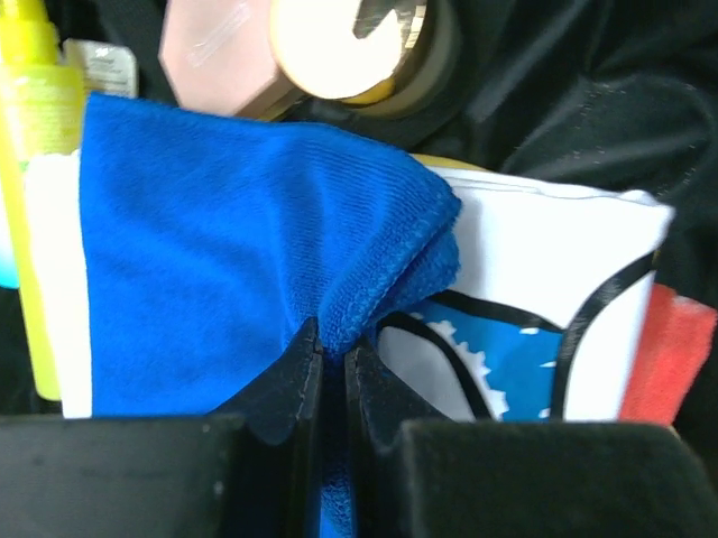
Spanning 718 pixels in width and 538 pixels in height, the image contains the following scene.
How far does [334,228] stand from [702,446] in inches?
5.71

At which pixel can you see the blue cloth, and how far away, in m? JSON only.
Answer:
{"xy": [236, 257], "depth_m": 0.162}

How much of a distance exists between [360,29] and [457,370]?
0.372 feet

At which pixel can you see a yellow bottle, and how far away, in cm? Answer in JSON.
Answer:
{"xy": [28, 124], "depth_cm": 20.9}

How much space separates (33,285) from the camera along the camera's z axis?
0.756 feet

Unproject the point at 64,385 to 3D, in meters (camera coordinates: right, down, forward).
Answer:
(-0.137, 0.054, 0.219)

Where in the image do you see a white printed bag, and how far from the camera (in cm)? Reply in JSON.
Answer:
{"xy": [550, 269], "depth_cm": 13.8}

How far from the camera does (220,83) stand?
19.4 centimetres

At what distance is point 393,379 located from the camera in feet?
0.319

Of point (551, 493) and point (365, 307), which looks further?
point (365, 307)

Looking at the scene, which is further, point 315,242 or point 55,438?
point 315,242

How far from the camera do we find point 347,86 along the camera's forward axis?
0.159 metres

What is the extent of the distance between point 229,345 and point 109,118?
3.51 inches

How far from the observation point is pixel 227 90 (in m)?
0.193

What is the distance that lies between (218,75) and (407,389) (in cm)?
15.9

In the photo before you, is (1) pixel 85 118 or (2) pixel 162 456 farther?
(1) pixel 85 118

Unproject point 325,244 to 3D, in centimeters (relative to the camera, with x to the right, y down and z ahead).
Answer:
(-1.0, -0.7, 14.2)

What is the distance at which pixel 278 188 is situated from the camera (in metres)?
0.148

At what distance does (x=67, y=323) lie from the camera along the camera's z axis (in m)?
0.201

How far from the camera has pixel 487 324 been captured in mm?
150
